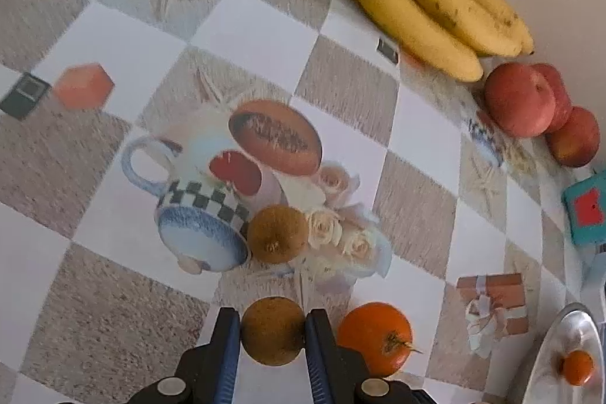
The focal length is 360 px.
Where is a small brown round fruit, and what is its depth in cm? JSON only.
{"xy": [273, 332], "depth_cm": 11.7}
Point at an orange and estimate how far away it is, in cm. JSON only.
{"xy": [374, 337], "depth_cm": 14.4}
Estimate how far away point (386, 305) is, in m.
0.15
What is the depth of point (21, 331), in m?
0.12
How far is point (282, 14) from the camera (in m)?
0.21
